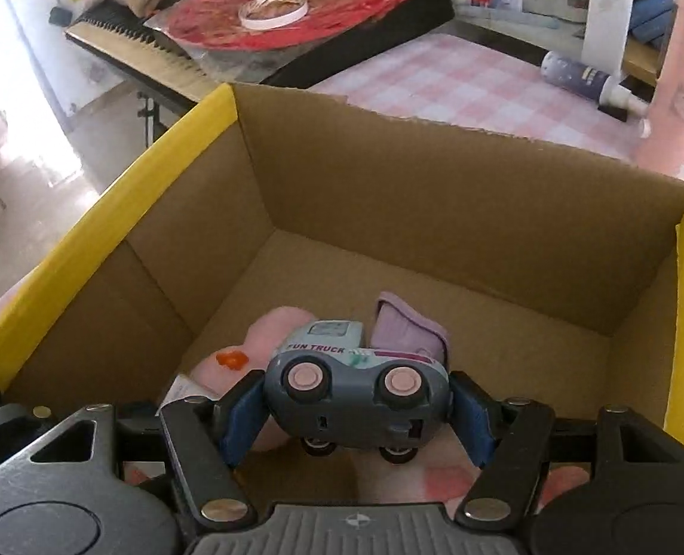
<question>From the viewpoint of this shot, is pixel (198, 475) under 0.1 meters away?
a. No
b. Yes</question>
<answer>b</answer>
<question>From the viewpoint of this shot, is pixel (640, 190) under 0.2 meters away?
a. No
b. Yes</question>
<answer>b</answer>
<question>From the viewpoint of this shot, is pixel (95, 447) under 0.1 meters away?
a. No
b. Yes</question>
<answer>b</answer>
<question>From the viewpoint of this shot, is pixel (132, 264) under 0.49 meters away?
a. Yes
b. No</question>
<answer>a</answer>
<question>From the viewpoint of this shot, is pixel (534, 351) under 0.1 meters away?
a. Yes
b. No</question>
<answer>b</answer>
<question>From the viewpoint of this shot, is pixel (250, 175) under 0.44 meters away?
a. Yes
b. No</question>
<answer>a</answer>
